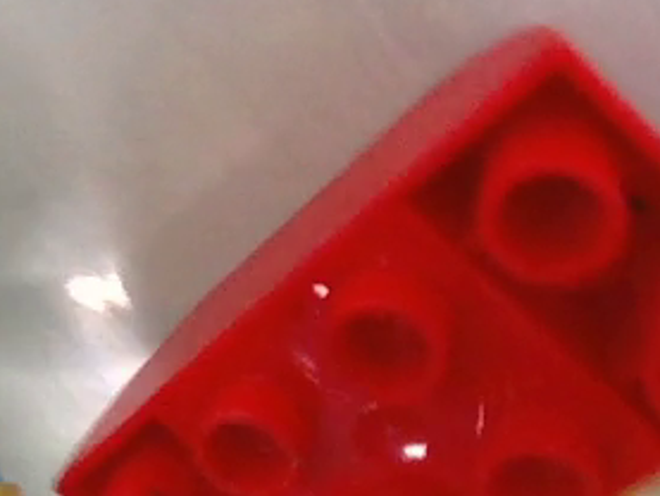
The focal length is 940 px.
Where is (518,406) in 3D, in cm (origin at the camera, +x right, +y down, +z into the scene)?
(1.4, 1.2, 7.1)

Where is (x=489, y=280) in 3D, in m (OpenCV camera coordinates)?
(0.011, 0.002, 0.066)

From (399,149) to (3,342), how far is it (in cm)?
5.8

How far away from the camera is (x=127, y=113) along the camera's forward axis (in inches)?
3.53

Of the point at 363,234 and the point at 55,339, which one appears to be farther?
the point at 55,339

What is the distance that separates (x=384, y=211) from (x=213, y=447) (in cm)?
2.5

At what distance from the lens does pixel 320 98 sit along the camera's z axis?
8.5 centimetres

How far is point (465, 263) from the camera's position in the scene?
0.066 meters

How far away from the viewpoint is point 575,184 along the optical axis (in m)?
0.064

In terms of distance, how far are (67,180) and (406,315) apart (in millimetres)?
45

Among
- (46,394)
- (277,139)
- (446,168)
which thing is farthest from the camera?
(46,394)

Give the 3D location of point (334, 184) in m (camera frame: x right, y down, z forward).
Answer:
(0.000, -0.006, 0.087)

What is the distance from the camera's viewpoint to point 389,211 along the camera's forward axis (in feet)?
0.216

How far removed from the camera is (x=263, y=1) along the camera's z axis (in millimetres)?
81

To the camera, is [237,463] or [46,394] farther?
[46,394]

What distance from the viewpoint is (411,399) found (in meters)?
0.070

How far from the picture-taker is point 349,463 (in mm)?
77

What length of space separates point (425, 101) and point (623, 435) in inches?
1.23

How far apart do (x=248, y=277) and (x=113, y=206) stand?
20 mm

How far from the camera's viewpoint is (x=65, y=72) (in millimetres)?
88

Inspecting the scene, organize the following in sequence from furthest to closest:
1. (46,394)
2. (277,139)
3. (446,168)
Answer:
(46,394) > (277,139) > (446,168)
